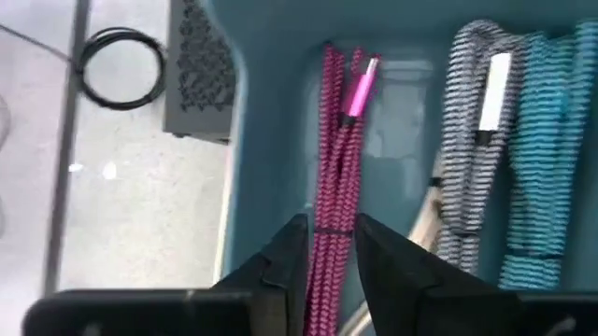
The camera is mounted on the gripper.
Operator: What is the projected distance from the fingertips to the pink plug at (368, 77) along the approach direction, in centimetres?
Robot: Approx. 3.6 centimetres.
Operator: teleop check: sideways distance from claw to the pink plug at (368, 77), in centimetres?
Robot: Right: 1.8 centimetres.
Operator: so is the small teal bin at (277, 31) left of the tool tip or what
True or false?
Robot: True.
Operator: Tell me the distance from the camera to the small teal bin at (277, 31). (Unit: centimetres)
Robot: Approx. 10.8 centimetres.
